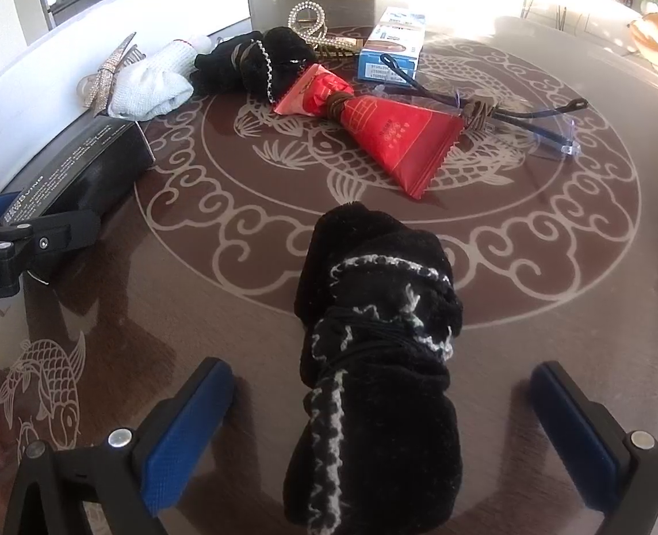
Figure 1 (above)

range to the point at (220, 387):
10.5 cm.
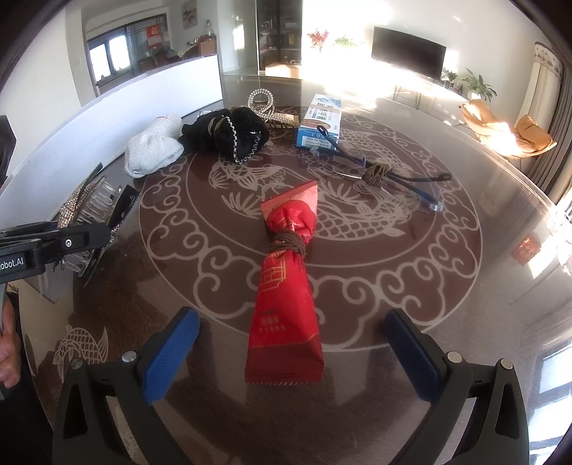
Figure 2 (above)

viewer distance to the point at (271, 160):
19.9 cm.
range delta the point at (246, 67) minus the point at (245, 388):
301.1 cm.
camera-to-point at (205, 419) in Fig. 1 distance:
9.3 cm.
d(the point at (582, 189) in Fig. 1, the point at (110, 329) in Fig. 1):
24.4 cm.
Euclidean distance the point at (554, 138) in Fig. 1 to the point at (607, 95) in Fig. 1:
14.6 cm.
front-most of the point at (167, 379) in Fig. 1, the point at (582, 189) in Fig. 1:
The point at (167, 379) in Fig. 1.
